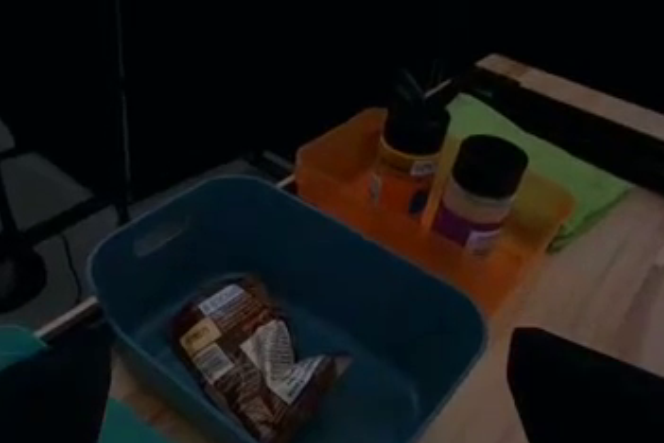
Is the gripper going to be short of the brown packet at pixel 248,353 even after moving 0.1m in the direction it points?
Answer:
yes
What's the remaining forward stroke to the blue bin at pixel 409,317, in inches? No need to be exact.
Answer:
10
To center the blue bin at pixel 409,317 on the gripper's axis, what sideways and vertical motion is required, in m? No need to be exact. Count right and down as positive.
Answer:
[0.08, 0.11]
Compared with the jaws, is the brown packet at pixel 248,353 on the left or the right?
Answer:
left
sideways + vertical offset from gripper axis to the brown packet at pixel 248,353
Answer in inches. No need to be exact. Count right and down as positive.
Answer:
[-1, 5]
